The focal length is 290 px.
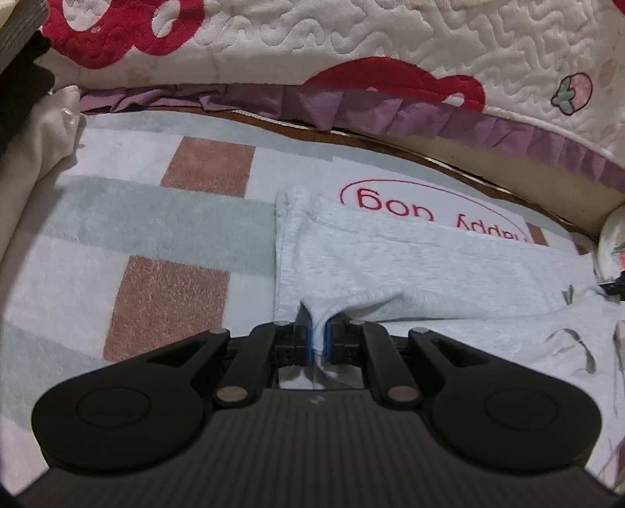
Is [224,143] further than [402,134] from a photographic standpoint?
No

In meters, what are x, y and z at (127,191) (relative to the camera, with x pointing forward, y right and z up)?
(0.190, -0.144, 0.039)

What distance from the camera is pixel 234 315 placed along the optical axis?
166 mm

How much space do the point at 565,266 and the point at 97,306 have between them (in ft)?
1.786

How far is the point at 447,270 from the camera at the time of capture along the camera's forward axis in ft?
0.773

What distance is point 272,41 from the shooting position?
22.0 centimetres

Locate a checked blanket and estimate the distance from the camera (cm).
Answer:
(164, 219), 18.7 cm

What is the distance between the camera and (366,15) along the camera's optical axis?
20.0cm

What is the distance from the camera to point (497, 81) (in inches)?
9.30

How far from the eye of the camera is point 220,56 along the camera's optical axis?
22.6cm

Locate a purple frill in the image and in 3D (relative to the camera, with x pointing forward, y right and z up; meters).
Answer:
(352, 106), at (0.278, 0.038, 0.141)

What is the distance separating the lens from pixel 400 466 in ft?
0.130

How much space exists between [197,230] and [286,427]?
0.165 metres

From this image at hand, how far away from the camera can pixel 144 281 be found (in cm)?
15.9

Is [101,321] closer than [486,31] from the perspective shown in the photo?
Yes

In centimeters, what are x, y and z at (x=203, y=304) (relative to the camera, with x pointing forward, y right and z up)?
(16.3, -6.7, -3.7)

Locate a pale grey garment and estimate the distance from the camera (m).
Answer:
(410, 266), 0.225 m

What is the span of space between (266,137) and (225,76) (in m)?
0.078

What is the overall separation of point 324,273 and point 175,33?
10.25 inches

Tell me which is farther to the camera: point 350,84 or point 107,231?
point 350,84
